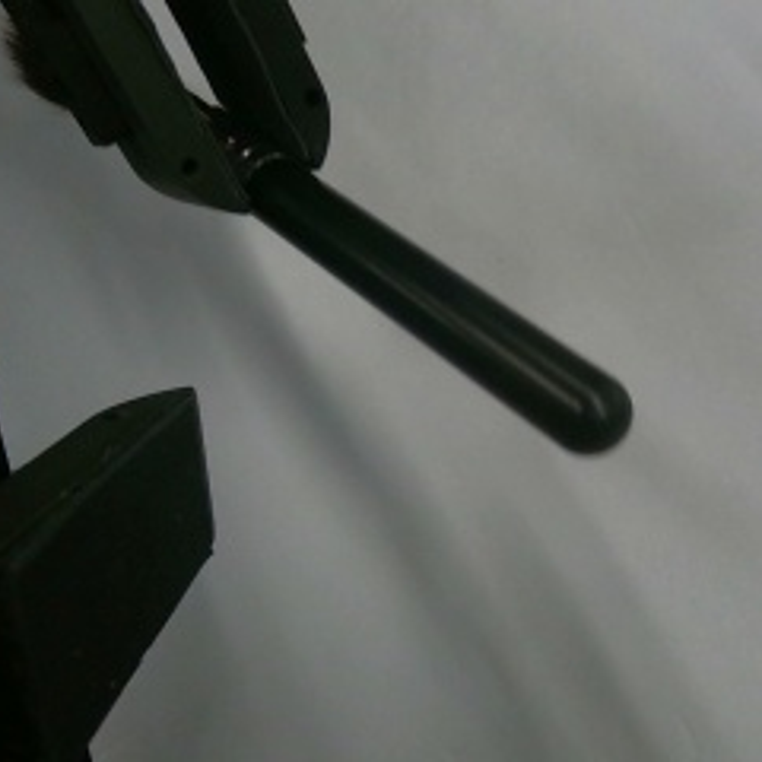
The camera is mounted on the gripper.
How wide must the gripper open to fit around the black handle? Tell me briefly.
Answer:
The width across the black handle works out to 0.4 in.
